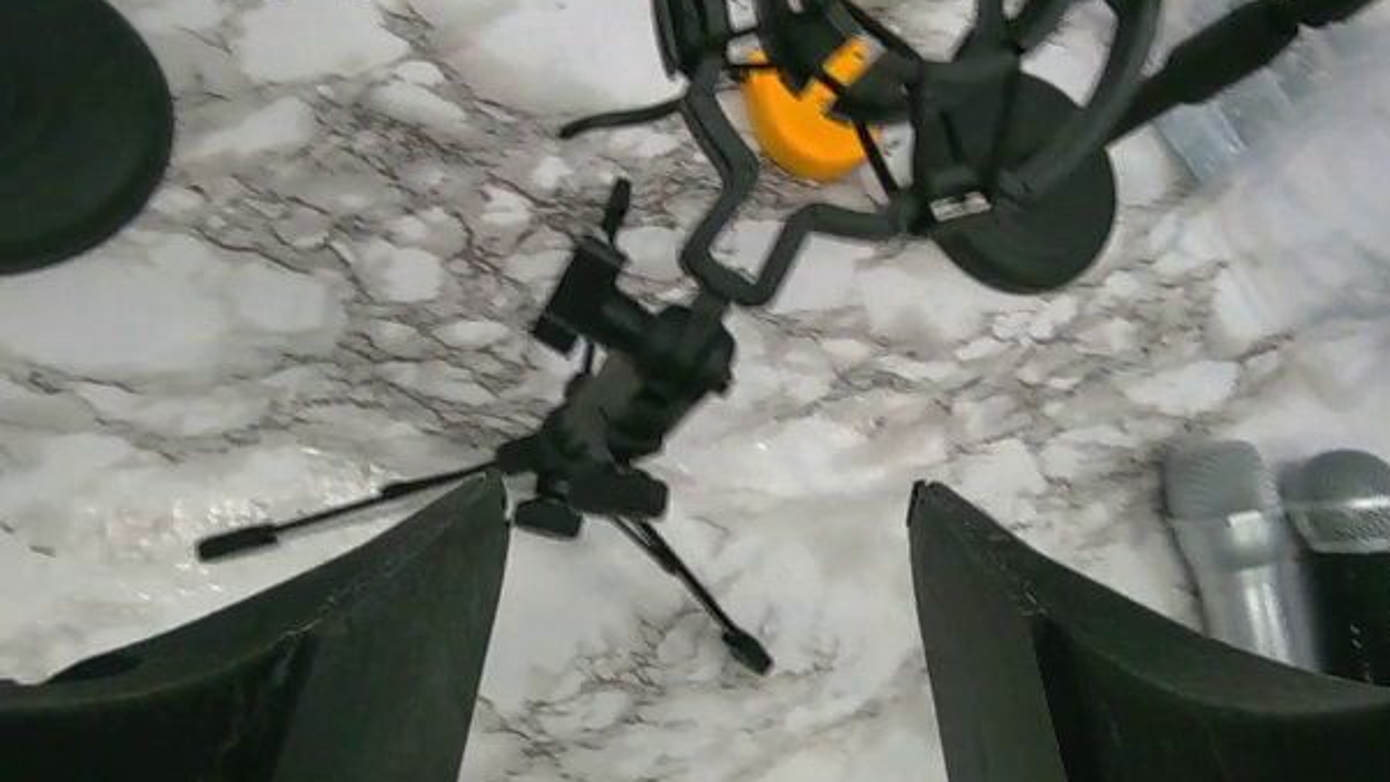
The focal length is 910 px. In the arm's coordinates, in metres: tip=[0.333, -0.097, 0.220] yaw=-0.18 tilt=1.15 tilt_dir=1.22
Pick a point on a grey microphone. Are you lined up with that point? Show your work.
Grey microphone: at (1226, 517)
Where the gripper would land if lowered straight down: (630, 533)
Error right in the picture ≈ 0.292 m
Error up in the picture ≈ 0.023 m
Picture right, in the arm's axes = (cos(yaw), sin(yaw)) = (cos(-0.18), sin(-0.18)) = (0.984, -0.179)
Picture up, in the arm's axes = (-sin(yaw), cos(yaw)) = (0.179, 0.984)
Move = error right × picture right + error up × picture up = 0.292 × (0.984, -0.179) + 0.023 × (0.179, 0.984) = (0.291, -0.030) m
Goal = tip + move = (0.333, -0.097) + (0.291, -0.030) = (0.624, -0.127) m
Distance to move = √(0.291² + (-0.030)²) = 0.293 m
Lined up (within 0.02 m)? 0.293 ≥ 0.02, so no
